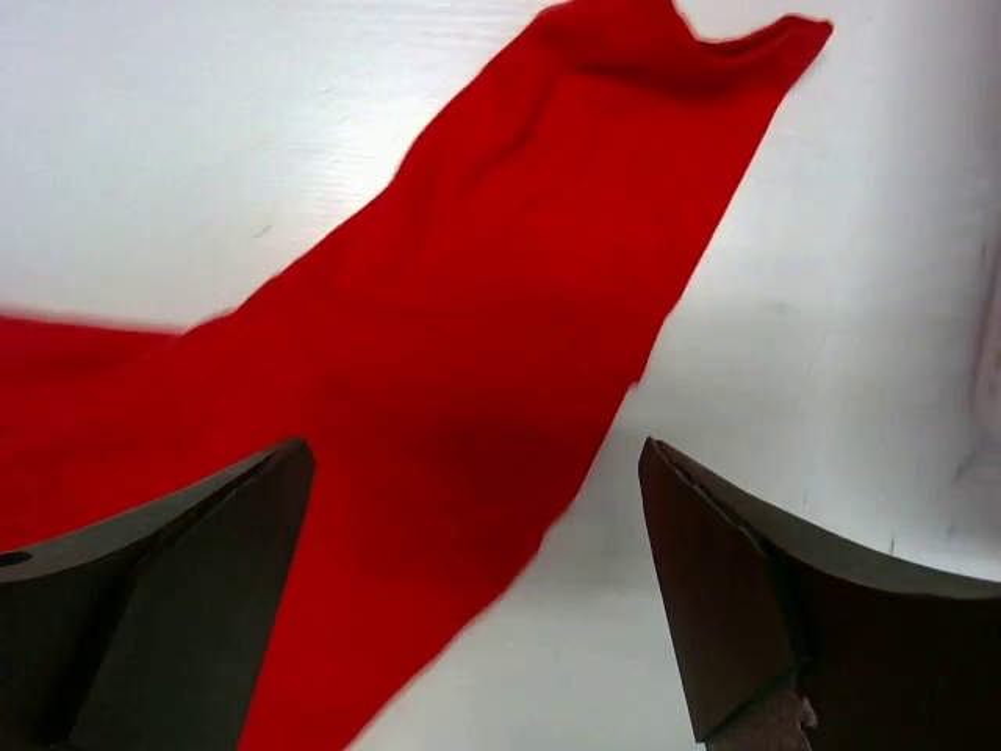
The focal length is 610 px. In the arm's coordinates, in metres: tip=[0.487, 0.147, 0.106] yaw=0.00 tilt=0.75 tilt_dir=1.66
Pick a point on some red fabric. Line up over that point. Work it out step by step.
Red fabric: pixel (454, 348)
Going straight down, the gripper lands at: (504, 394)
Error right in the image ≈ -0.019 m
Error up in the image ≈ 0.018 m
Image right, in the arm's axes = (cos(yaw), sin(yaw)) = (cos(0.00), sin(0.00)) = (1.000, 0.000)
Image up, in the arm's axes = (-sin(yaw), cos(yaw)) = (0.000, 1.000)
Move = error right · image right + error up · image up = -0.019 · (1.000, 0.000) + 0.018 · (0.000, 1.000) = (-0.019, 0.018) m
Target = tip + move = (0.487, 0.147) + (-0.019, 0.018) = (0.468, 0.165) m
Length of the move = √((-0.019)² + 0.018²) = 0.026 m
Lined up to begin with (within 0.02 m)? 0.026 ≥ 0.02, so no
